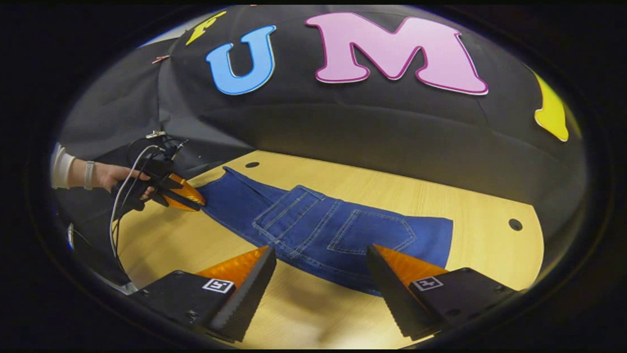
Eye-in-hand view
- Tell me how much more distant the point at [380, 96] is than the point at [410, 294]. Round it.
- The point at [380, 96] is 11 in farther back.
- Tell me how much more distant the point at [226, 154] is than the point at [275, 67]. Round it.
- The point at [226, 154] is 13 in farther back.
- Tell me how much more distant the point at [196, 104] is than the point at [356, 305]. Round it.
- The point at [196, 104] is 15 in farther back.
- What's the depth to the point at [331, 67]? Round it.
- Approximately 13 in.
